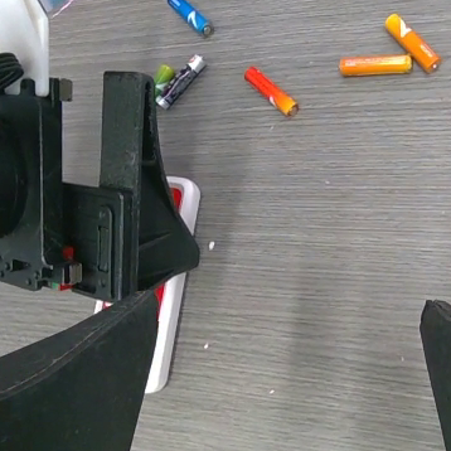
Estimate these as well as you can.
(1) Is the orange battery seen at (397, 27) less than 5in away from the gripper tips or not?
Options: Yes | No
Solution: No
